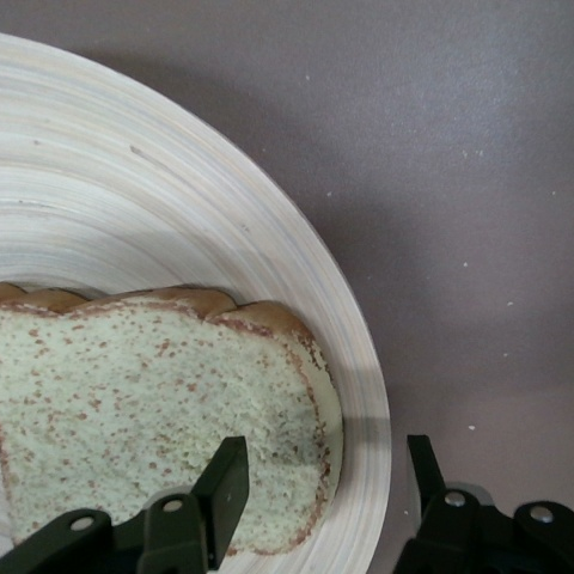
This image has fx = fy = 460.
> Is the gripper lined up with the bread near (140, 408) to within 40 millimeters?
No.
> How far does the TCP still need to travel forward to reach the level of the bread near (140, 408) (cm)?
1.6
